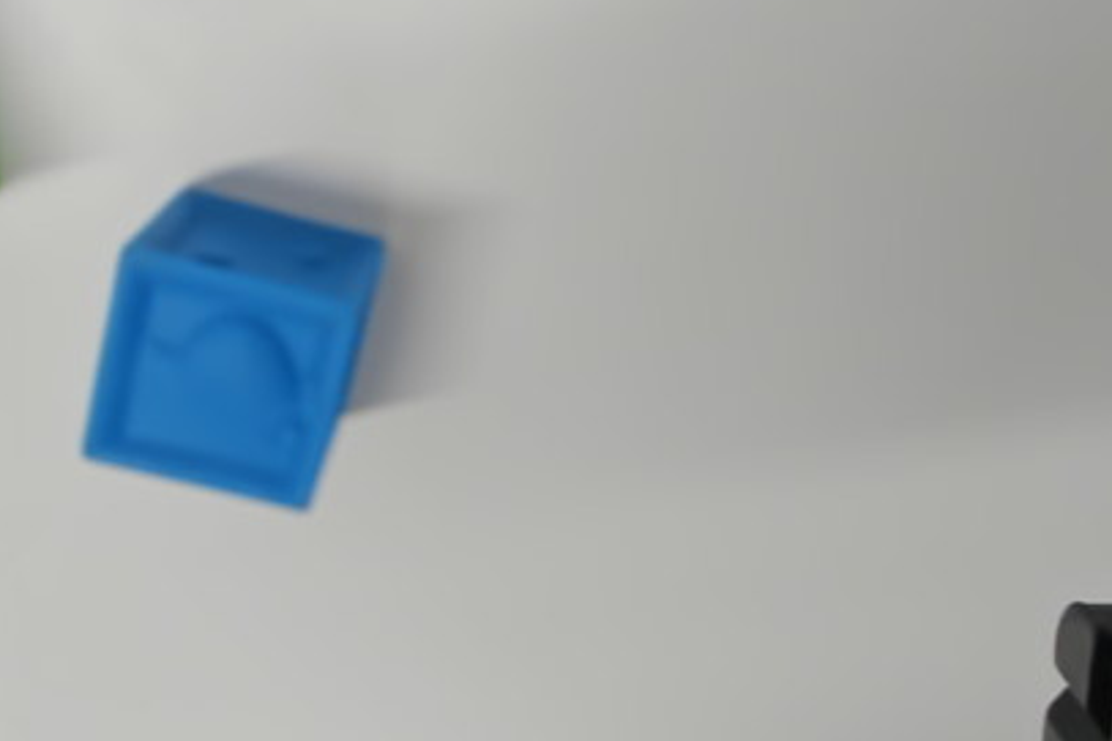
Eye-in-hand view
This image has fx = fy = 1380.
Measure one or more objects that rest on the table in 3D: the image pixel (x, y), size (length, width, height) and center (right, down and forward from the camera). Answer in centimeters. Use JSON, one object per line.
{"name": "blue cube block", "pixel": [236, 332], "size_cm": [5.6, 5.5, 5.1], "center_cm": [-7.6, -0.8, 33.9]}

